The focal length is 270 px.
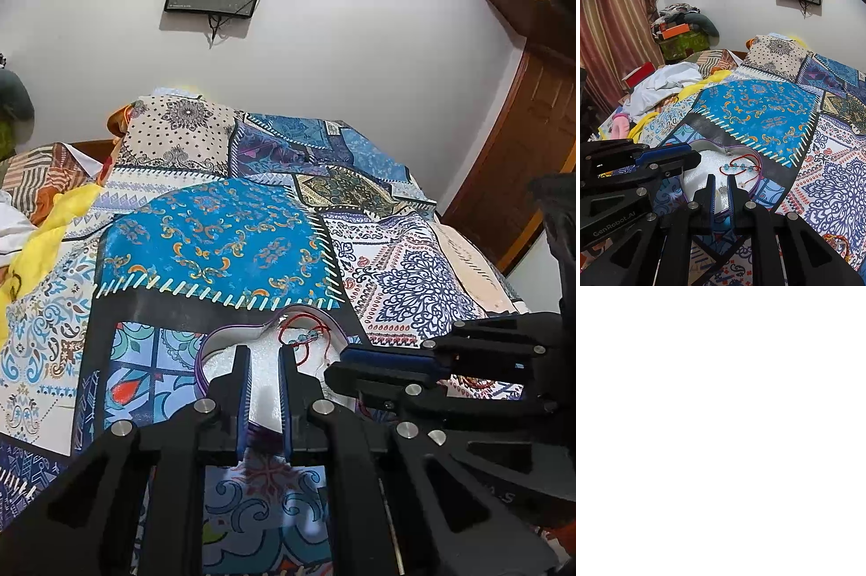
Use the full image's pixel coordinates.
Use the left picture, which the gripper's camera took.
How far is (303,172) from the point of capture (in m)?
0.46

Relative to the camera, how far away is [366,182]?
1.675ft

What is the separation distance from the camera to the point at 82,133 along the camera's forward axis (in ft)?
3.11

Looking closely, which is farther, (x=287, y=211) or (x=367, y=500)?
(x=287, y=211)

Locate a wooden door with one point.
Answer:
(533, 133)

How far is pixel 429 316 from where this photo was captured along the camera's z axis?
8.10 inches

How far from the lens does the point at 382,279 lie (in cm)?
26.7

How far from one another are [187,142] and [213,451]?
0.52m

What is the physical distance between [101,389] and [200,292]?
103mm

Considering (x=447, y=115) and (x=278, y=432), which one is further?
(x=447, y=115)

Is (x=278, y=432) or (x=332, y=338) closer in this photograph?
(x=278, y=432)

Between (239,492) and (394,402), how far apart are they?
98mm

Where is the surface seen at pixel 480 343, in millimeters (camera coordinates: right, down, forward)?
(96, 28, 108)

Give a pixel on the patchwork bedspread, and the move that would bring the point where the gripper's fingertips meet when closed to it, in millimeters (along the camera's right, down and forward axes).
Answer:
(223, 240), offset (-52, -80, 123)

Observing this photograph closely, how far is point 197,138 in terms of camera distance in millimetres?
440

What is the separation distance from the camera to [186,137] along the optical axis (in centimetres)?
43.3

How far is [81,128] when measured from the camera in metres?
0.92

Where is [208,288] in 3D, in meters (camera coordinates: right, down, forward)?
(-0.062, 0.001, 0.207)

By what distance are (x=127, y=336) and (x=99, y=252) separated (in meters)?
0.09
